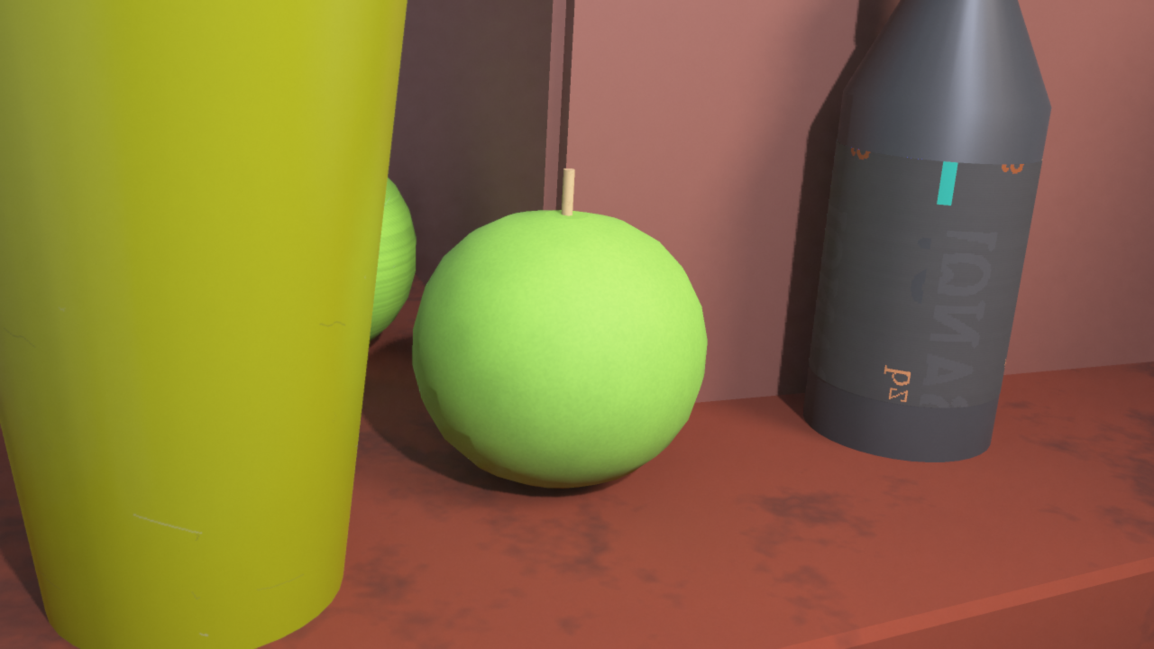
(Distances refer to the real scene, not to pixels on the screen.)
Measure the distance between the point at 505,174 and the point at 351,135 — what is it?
14.7cm

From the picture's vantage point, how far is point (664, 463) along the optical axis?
26.7 centimetres

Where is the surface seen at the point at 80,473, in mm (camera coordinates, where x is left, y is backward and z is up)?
(76, -166, -23)

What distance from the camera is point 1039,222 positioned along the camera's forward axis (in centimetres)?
33.5

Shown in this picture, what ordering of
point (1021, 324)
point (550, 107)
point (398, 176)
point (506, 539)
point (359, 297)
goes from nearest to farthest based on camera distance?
point (359, 297)
point (506, 539)
point (550, 107)
point (1021, 324)
point (398, 176)

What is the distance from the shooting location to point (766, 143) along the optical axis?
29.2cm

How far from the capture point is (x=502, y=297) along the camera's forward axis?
8.72 inches

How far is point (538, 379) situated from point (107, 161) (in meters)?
0.097

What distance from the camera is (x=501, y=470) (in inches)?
9.26

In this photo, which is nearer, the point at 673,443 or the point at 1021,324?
the point at 673,443

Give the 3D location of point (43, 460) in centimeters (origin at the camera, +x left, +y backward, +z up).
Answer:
(8.3, -16.8, -2.1)

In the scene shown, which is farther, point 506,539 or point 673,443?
point 673,443

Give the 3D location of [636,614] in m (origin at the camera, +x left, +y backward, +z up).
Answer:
(-0.011, -0.202, -0.054)

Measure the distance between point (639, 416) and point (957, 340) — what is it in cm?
9.2

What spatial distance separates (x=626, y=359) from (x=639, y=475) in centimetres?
4.9

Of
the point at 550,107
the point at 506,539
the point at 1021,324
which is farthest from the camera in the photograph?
the point at 1021,324

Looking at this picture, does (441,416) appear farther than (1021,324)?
No

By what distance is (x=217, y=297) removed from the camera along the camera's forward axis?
157 mm

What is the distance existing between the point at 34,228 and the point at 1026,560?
0.653 feet

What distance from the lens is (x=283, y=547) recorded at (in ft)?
0.594

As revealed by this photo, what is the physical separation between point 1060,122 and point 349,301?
0.797 feet

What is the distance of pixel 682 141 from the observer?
0.929 ft

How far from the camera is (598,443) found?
22.5 centimetres
